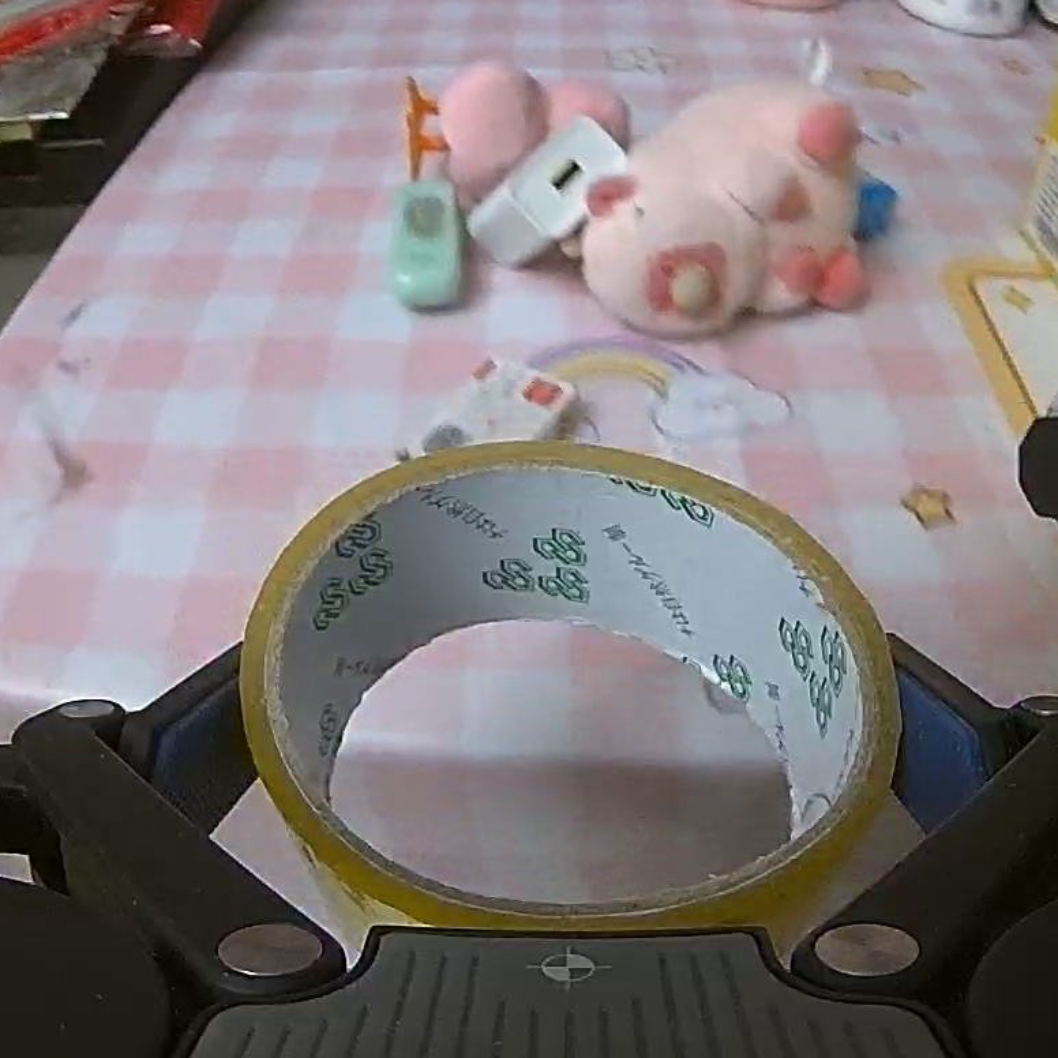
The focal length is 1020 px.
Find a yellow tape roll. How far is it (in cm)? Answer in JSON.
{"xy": [655, 551], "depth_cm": 15.1}
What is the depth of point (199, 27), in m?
0.499
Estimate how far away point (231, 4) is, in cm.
55.7
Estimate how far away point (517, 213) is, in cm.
34.1
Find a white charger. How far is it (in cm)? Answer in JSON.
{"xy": [535, 206], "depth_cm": 33.9}
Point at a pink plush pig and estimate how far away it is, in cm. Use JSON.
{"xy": [731, 213], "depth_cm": 32.6}
